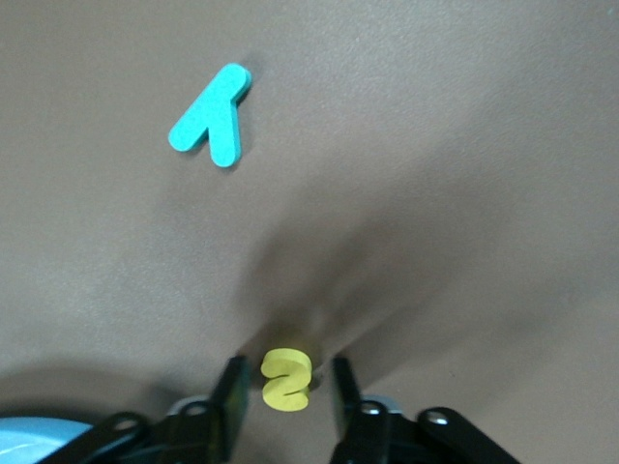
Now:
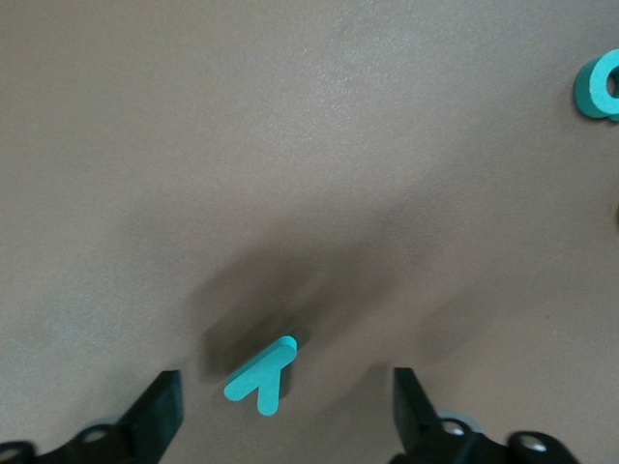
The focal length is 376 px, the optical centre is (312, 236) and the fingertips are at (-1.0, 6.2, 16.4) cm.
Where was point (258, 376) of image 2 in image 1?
[205, 113]
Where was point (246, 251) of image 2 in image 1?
out of view
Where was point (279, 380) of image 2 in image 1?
[230, 117]
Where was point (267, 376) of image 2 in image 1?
[216, 113]
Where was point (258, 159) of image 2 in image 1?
out of view
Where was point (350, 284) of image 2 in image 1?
out of view
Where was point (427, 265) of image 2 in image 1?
out of view
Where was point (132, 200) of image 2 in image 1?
out of view
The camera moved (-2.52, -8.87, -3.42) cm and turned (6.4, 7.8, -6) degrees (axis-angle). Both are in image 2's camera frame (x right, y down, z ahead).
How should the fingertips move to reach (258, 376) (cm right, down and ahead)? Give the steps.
Same point in image 1: (205, 113)
Lens distortion: small
With the camera's turn undone = (205, 113) rotated by (-6.4, -7.8, 6) degrees = (163, 140)
Shift in y = 140 - 376 = -236 px
Pixels from centre = 140 - 236 = -96 px
Depth = (focal length × move down - pixels from centre × move ahead) / shift = (376 × (-8.87) - (-96) × (-3.42)) / (-236) = (-3335.12 - 328.32) / (-236) = -3663.44 / (-236) = 15.5 cm
Right of the camera = (x - centre x) × depth / focal length = (258 - 312) × 15.5 / 376 = -2.2 cm
Down from the camera = (y - centre y) × depth / focal length = (376 - 236) × 15.5 / 376 = 5.8 cm
From the fingertips = (right, down, depth) - fingertips = (-2.2, 5.8, 15.5) - (-1.0, 6.2, 16.4) = (-1.2, -0.4, -0.9) cm
Between the fingers? yes
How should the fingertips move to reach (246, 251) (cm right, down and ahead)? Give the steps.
Same point in image 1: out of view, so can't triangulate
Estimated depth ≈ 15.3 cm
Right of the camera = (x - centre x) × depth / focal length = (246 - 312) × 15.3 / 376 = -2.7 cm
Down from the camera = (y - centre y) × depth / focal length = (251 - 236) × 15.3 / 376 = 0.6 cm
From the fingertips = (right, down, depth) - fingertips = (-2.7, 0.6, 15.3) - (-1.0, 6.2, 16.4) = (-1.7, -5.6, -1.1) cm
Between the fingers? no
